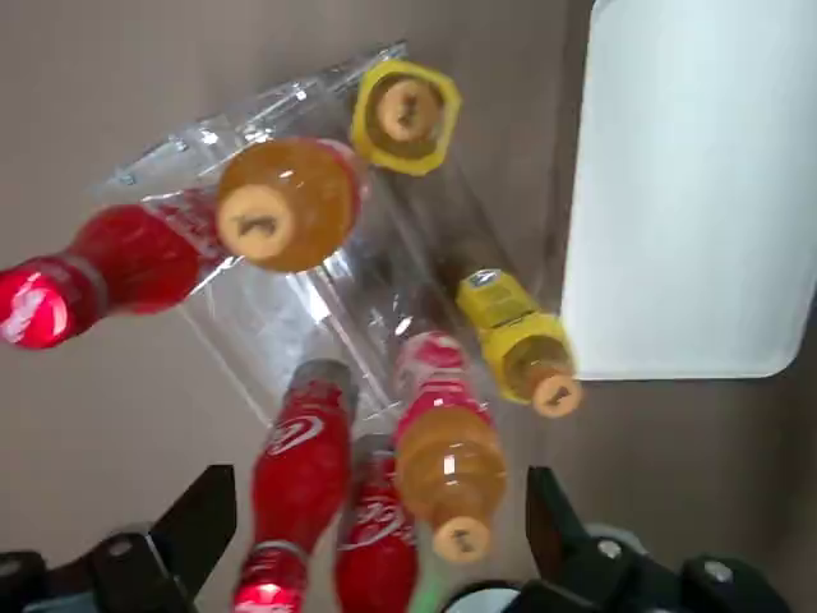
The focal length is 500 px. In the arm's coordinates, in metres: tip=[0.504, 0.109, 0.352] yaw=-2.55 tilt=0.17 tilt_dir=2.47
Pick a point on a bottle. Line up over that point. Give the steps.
Bottle: pixel (301, 466)
Where the gripper would land: (390, 264)
Error right in the image ~ -0.045 m
Error up in the image ~ -0.052 m
Image right, in the arm's axes = (cos(yaw), sin(yaw)) = (cos(-2.55), sin(-2.55)) = (-0.830, -0.558)
Image up, in the arm's axes = (-sin(yaw), cos(yaw)) = (0.558, -0.830)
Move = error right * image right + error up * image up = -0.045 * (-0.830, -0.558) + (-0.052) * (0.558, -0.830) = (0.008, 0.068) m
Goal = tip + move = (0.504, 0.109) + (0.008, 0.068) = (0.512, 0.177) m
Length of the move = sqrt(0.008**2 + 0.068**2) = 0.068 m
Lined up already (within 0.02 m)? 0.068 >= 0.02, so no
